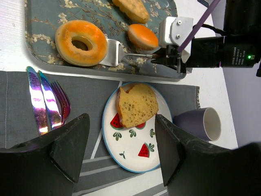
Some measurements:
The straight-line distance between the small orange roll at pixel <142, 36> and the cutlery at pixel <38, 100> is 27 cm.
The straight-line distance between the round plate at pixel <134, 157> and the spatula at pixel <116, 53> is 23 cm.
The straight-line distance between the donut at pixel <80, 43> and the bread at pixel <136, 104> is 17 cm.
